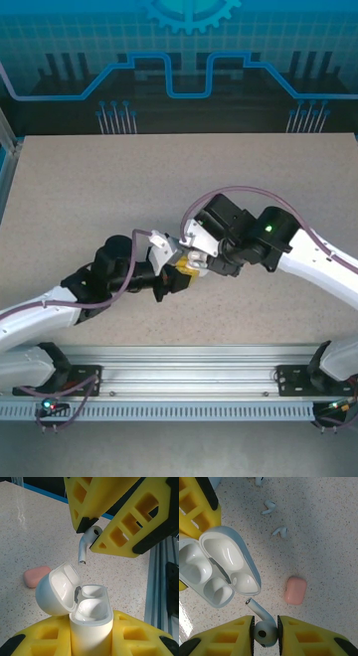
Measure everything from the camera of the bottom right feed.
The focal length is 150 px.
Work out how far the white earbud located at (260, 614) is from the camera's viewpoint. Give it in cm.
The white earbud located at (260, 614) sits about 9.5 cm away.
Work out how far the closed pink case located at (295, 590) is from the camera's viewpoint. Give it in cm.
The closed pink case located at (295, 590) sits about 30.8 cm away.
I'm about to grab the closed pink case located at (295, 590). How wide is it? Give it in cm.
My estimate is 4.4 cm.
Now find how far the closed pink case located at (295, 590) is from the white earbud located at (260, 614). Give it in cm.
Best guess: 22.4 cm.
